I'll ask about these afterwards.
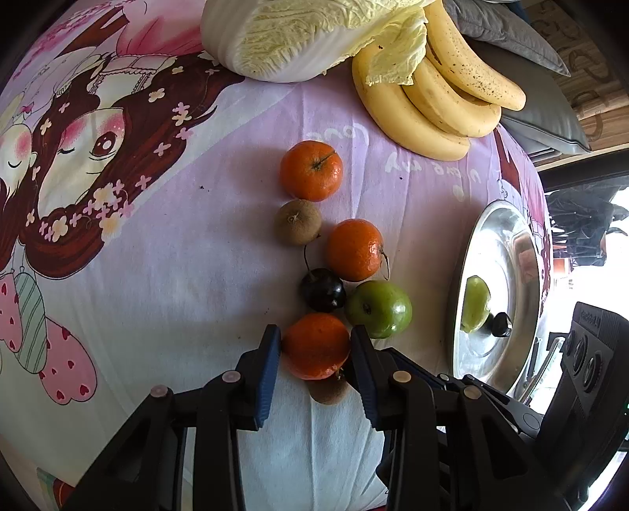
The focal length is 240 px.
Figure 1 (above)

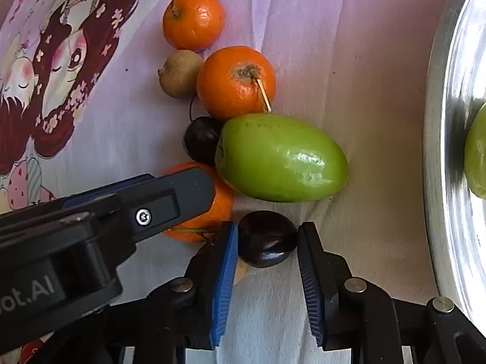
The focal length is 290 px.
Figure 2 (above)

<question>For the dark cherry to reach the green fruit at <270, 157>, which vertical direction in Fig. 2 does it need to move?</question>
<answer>Up</answer>
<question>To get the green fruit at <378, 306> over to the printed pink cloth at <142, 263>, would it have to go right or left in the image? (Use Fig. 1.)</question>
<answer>Left</answer>
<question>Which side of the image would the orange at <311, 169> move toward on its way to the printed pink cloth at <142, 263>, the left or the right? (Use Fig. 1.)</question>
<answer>Left</answer>
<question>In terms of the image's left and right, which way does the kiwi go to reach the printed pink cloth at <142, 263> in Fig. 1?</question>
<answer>Left</answer>
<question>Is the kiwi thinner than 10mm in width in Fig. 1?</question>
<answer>No</answer>
